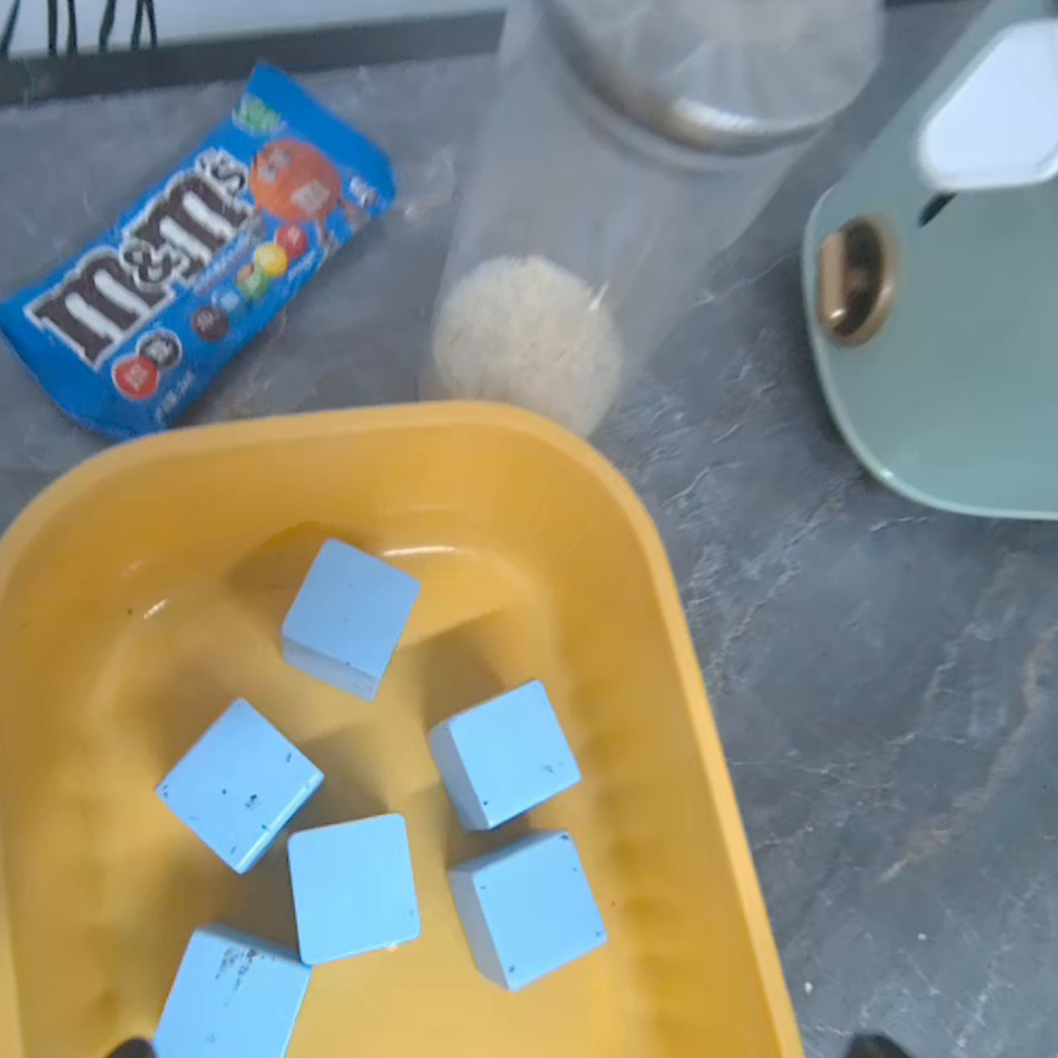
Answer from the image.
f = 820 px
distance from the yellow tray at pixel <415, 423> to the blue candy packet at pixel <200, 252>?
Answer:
My estimate is 11.4 centimetres.
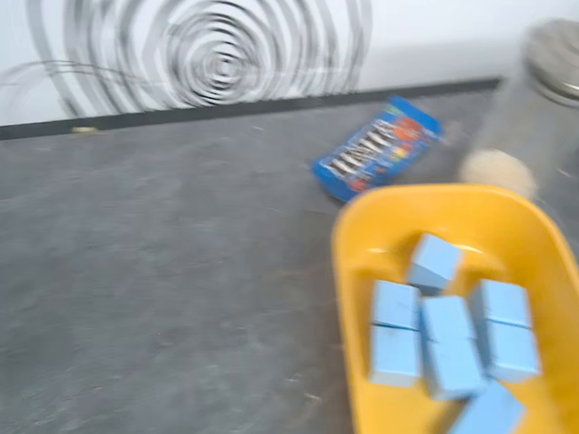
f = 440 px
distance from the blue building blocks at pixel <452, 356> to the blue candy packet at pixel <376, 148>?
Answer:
My estimate is 19.6 centimetres.
